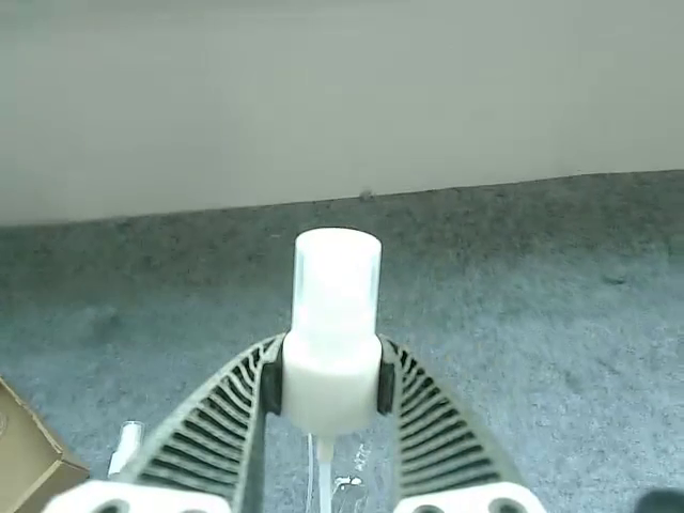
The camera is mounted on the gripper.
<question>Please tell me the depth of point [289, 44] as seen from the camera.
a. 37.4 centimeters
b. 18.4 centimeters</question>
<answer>a</answer>
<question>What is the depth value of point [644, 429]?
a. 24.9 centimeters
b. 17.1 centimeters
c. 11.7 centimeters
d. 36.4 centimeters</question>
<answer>d</answer>
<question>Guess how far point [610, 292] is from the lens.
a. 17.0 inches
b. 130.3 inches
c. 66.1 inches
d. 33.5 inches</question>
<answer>a</answer>
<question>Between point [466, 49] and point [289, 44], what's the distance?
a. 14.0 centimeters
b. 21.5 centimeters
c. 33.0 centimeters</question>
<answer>a</answer>
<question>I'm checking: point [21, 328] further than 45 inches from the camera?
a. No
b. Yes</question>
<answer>a</answer>
